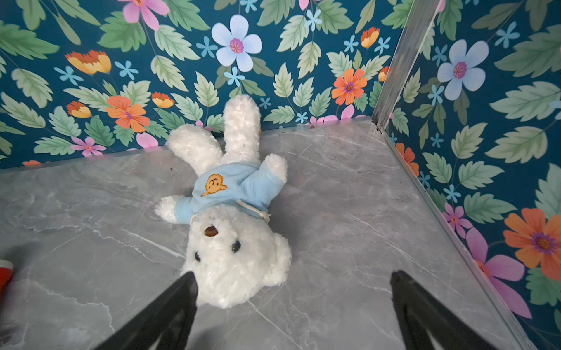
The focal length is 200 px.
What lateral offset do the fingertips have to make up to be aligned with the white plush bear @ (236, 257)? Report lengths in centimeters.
Roughly 6.4 cm to the left.
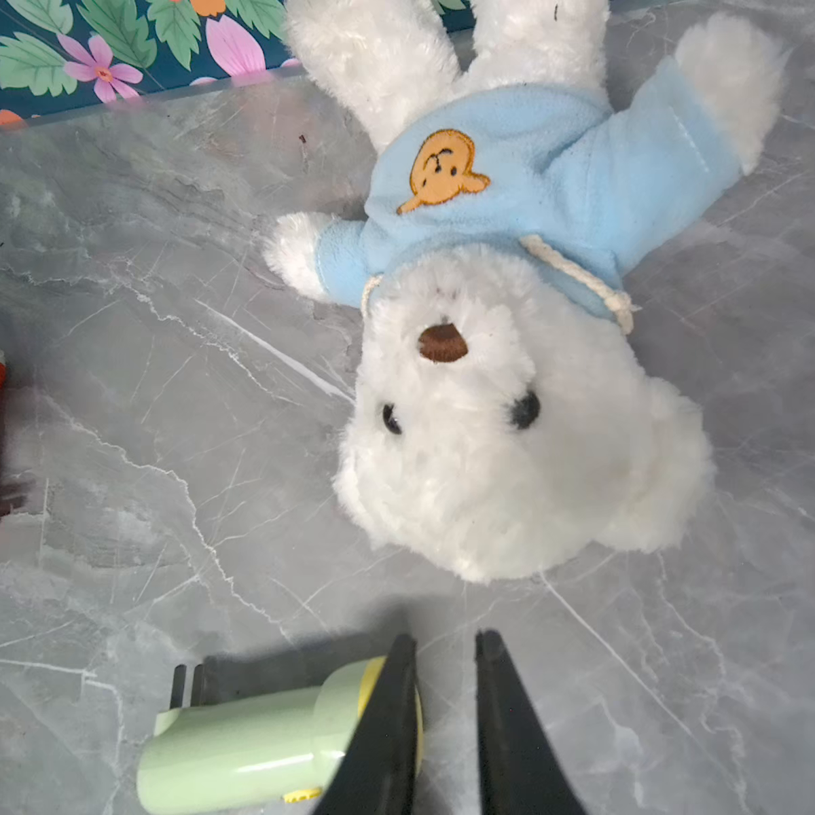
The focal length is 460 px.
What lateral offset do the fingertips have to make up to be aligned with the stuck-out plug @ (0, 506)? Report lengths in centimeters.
Roughly 27.9 cm to the left.
